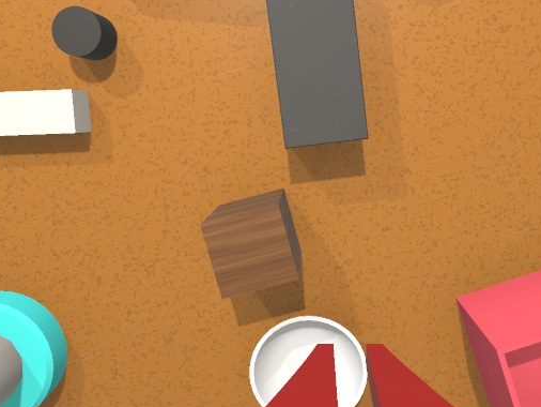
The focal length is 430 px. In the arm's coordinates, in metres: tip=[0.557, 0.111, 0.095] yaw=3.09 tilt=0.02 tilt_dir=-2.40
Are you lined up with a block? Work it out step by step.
Block: pixel (252, 243)
Where the gripper would land: (328, 219)
Gap right in the image ≈ -0.046 m
Gap up in the image ≈ 0.000 m
Image right, in the arm's axes = (cos(yaw), sin(yaw)) = (cos(3.09), sin(3.09)) = (-0.999, 0.052)
Image up, in the arm's axes = (-sin(yaw), cos(yaw)) = (-0.052, -0.999)
Move = gap right × image right + gap up × image up = -0.046 × (-0.999, 0.052) + 0.000 × (-0.052, -0.999) = (0.046, -0.002) m
Goal = tip + move = (0.557, 0.111) + (0.046, -0.002) = (0.603, 0.109) m
Distance to move = √(0.046² + (-0.002)²) = 0.046 m
Lined up (within 0.02 m)? 0.046 ≥ 0.02, so no
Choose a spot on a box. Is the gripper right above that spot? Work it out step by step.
Box: pixel (313, 35)
Where the gripper would land: (328, 219)
Gap right in the image ≈ -0.009 m
Gap up in the image ≈ 0.121 m
Image right, in the arm's axes = (cos(yaw), sin(yaw)) = (cos(3.09), sin(3.09)) = (-0.999, 0.052)
Image up, in the arm's axes = (-sin(yaw), cos(yaw)) = (-0.052, -0.999)
Move = gap right × image right + gap up × image up = -0.009 × (-0.999, 0.052) + 0.121 × (-0.052, -0.999) = (0.003, -0.121) m
Goal = tip + move = (0.557, 0.111) + (0.003, -0.121) = (0.560, -0.010) m
Distance to move = √(0.003² + (-0.121)²) = 0.121 m
Lined up (within 0.02 m)? 0.121 ≥ 0.02, so no
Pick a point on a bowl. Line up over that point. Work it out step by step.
Bowl: pixel (293, 350)
Where the gripper would land: (328, 219)
Gap right in the image ≈ -0.025 m
Gap up in the image ≈ -0.094 m
Image right, in the arm's axes = (cos(yaw), sin(yaw)) = (cos(3.09), sin(3.09)) = (-0.999, 0.052)
Image up, in the arm's axes = (-sin(yaw), cos(yaw)) = (-0.052, -0.999)
Move = gap right × image right + gap up × image up = -0.025 × (-0.999, 0.052) + (-0.094) × (-0.052, -0.999) = (0.030, 0.093) m
Goal = tip + move = (0.557, 0.111) + (0.030, 0.093) = (0.587, 0.204) m
Distance to move = √(0.030² + 0.093²) = 0.098 m
Already lined up (within 0.02 m)? 0.098 ≥ 0.02, so no
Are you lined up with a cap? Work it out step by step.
Cap: pixel (83, 33)
Where the gripper would land: (328, 219)
Gap right in the image ≈ -0.153 m
Gap up in the image ≈ 0.125 m
Image right, in the arm's axes = (cos(yaw), sin(yaw)) = (cos(3.09), sin(3.09)) = (-0.999, 0.052)
Image up, in the arm's axes = (-sin(yaw), cos(yaw)) = (-0.052, -0.999)
Move = gap right × image right + gap up × image up = -0.153 × (-0.999, 0.052) + 0.125 × (-0.052, -0.999) = (0.146, -0.133) m
Goal = tip + move = (0.557, 0.111) + (0.146, -0.133) = (0.703, -0.022) m
Distance to move = √(0.146² + (-0.133)²) = 0.197 m
Lined up (within 0.02 m)? 0.197 ≥ 0.02, so no
